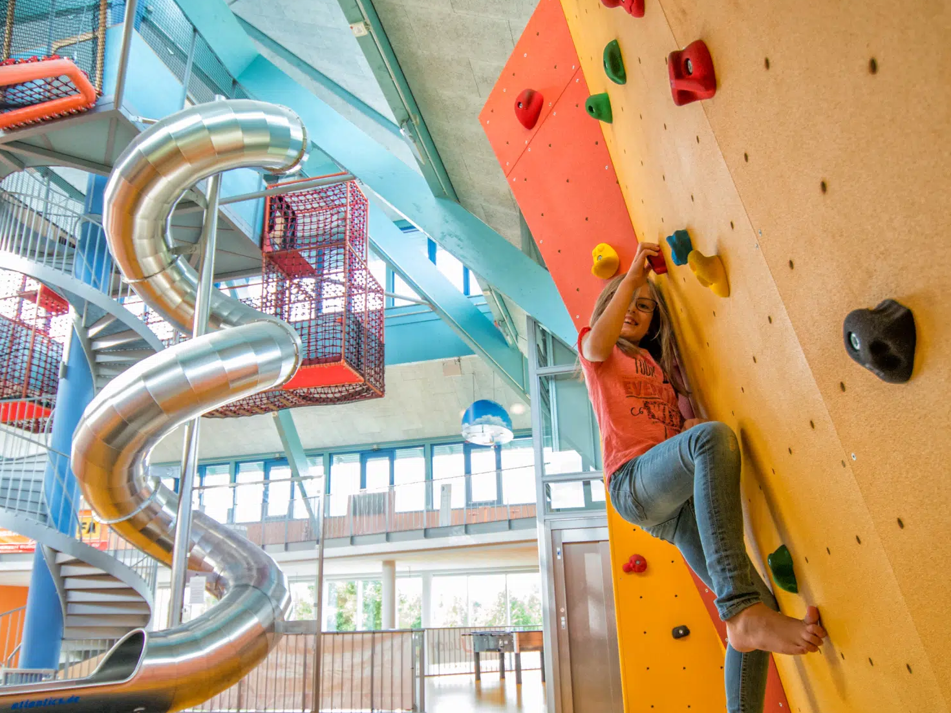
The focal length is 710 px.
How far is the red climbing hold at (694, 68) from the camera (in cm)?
107.3
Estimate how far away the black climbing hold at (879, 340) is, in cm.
73.5
